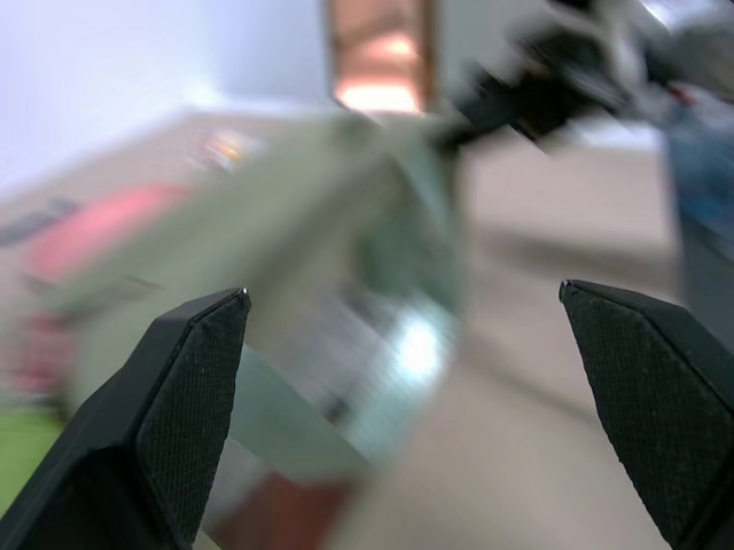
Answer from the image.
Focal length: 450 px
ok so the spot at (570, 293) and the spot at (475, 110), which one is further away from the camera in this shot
The spot at (475, 110).
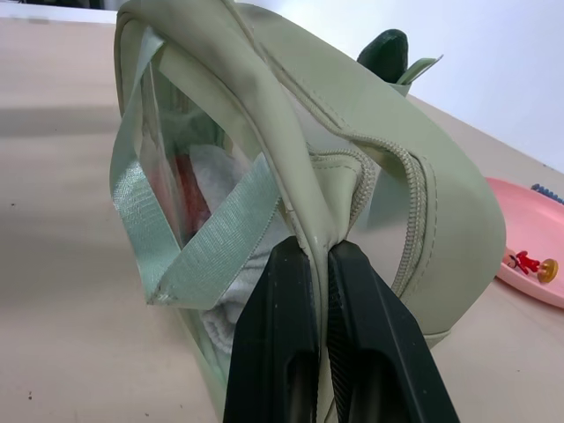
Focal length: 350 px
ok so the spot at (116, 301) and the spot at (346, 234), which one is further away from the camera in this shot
The spot at (116, 301).
